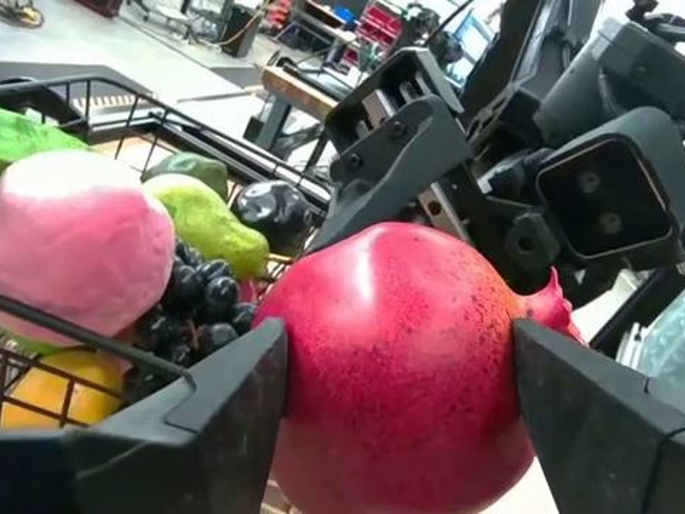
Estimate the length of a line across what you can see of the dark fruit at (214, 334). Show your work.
Actual span ≈ 1.7 cm
Edges: (198, 344), (232, 325)
Span in pixels = sqrt((232 - 198)^2 + (344 - 325)^2) = 39 px
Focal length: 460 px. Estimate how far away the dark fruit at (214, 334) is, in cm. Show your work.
Depth = focal length * actual span / span in pixels = 460 * 1.7 / 39 = 20.1 cm
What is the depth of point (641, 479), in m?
0.06
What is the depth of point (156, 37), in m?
4.26
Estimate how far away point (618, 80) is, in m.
0.20
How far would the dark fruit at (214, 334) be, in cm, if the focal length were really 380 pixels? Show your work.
Depth = focal length * actual span / span in pixels = 380 * 1.7 / 39 = 16.6 cm
